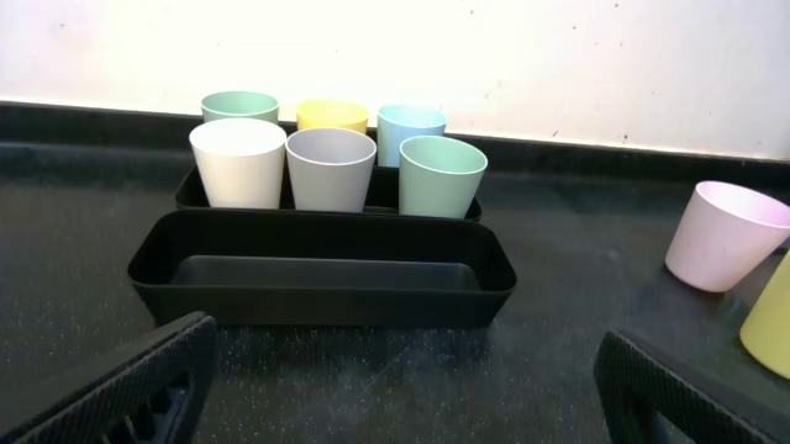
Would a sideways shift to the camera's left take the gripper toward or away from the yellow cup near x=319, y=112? Toward
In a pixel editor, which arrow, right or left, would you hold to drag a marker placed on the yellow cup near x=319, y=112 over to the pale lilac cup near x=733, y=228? Right
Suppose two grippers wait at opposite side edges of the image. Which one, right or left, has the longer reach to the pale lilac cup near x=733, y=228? Left
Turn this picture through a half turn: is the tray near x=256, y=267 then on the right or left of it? Right
